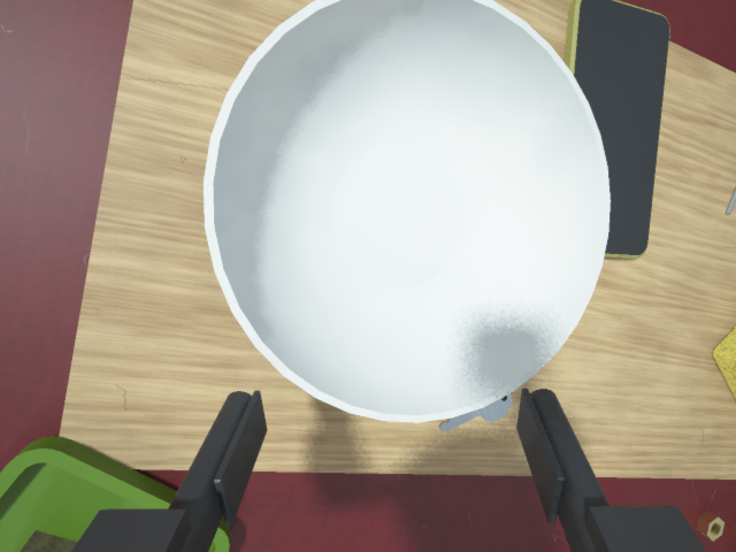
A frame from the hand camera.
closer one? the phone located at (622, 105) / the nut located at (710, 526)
The phone is in front.
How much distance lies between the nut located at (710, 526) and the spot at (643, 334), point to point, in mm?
They're about 160mm apart.
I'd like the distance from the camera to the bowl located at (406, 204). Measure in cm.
21.7cm.
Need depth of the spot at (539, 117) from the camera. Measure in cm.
20.2cm, roughly.
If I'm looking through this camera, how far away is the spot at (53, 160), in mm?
Close to 183mm.
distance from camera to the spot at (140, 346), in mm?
It's 196mm away.
